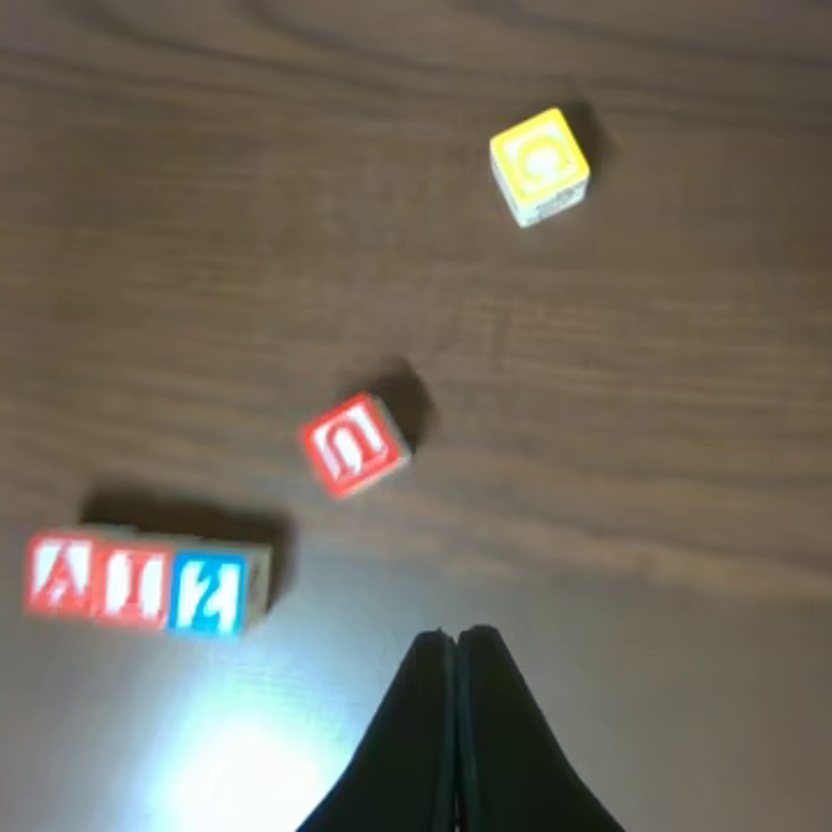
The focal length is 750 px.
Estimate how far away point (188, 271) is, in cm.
32.8
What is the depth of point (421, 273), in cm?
31.7
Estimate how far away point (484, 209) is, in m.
0.32
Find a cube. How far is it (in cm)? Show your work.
Location: (541, 172)
Opposite edges: (500, 187), (578, 148)
Size in pixels = sqrt((578 - 500)^2 + (187 - 148)^2) = 87 px
Actual size: about 3.3 cm
Depth = focal length * actual size / size in pixels = 750 * 3.3 / 87 = 28.4 cm
